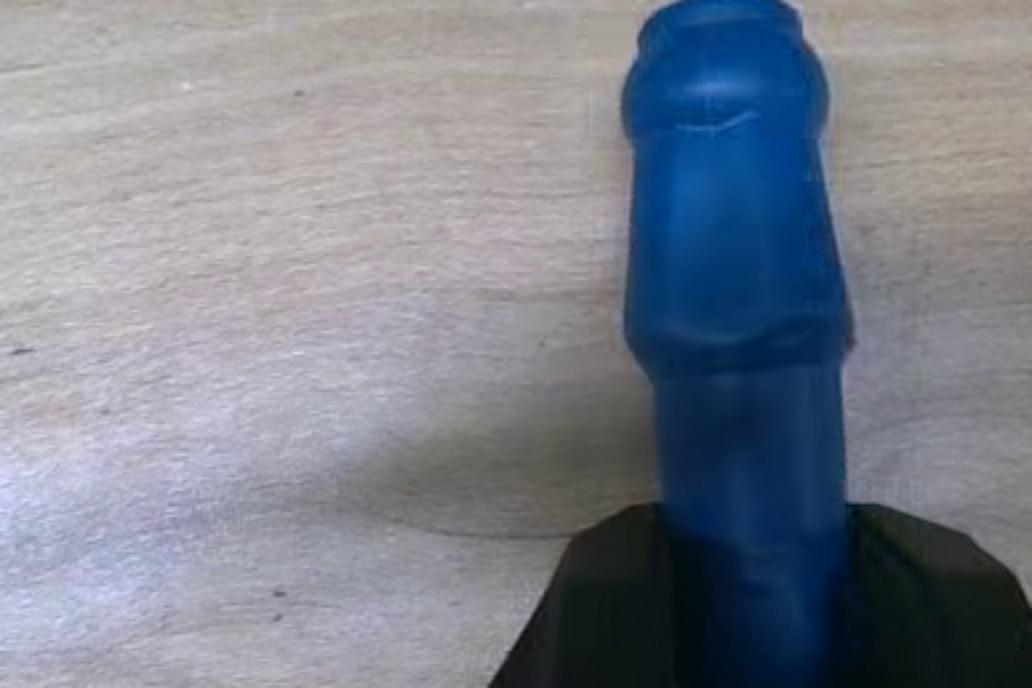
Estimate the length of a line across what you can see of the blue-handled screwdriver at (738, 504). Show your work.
Actual span ~ 1.5 cm
Edge pixels: (663, 508), (844, 499)
Span in pixels = sqrt((844 - 663)**2 + (508 - 499)**2) = 181 px
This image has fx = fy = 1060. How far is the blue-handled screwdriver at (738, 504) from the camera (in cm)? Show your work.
Distance = focal length * actual span / span in pixels = 1060 * 1.5 / 181 = 8.8 cm
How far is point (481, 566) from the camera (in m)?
0.110
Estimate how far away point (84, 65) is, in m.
0.110
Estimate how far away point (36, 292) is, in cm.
10.9
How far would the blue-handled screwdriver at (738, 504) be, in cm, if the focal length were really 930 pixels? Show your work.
Distance = focal length * actual span / span in pixels = 930 * 1.5 / 181 = 7.7 cm
